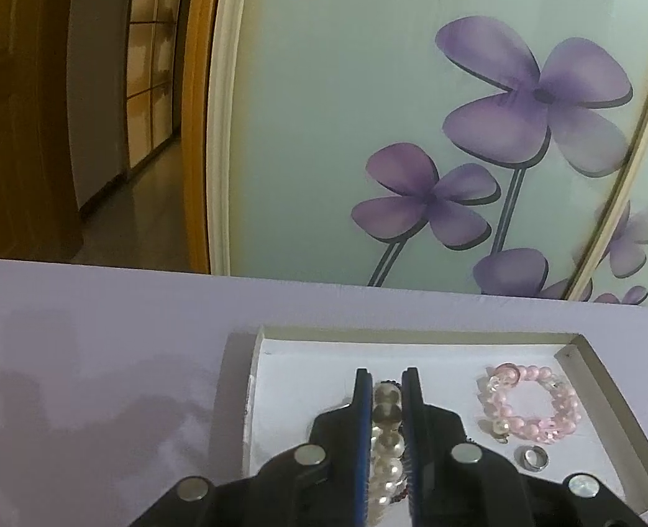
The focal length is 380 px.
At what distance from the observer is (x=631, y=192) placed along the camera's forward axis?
669 millimetres

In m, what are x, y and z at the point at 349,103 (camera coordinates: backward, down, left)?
(-0.582, -0.260, -0.034)

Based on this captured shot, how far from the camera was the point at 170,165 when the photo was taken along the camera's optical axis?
2691 millimetres

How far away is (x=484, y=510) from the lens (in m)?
0.054

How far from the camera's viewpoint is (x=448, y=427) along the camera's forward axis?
0.084m

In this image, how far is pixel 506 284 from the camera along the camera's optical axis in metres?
0.789

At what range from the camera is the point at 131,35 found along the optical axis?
1.887m

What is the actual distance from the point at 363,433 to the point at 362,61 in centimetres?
58.2

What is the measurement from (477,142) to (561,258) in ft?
1.204

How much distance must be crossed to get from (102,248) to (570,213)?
1.968 meters

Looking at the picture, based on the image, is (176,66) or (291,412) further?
(176,66)

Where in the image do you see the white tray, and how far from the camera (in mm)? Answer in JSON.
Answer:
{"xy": [593, 379], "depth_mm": 269}

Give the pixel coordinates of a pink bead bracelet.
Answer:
(527,404)

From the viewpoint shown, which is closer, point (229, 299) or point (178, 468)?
point (178, 468)

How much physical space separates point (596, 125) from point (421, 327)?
59.4cm

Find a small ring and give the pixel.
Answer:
(531, 456)

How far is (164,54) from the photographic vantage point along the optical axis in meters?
2.528

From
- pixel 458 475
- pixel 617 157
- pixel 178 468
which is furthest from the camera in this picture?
pixel 617 157

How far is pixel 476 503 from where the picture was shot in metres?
0.059

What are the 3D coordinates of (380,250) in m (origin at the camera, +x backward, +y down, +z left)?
(-0.743, -0.025, -0.110)

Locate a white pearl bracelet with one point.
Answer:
[386, 460]
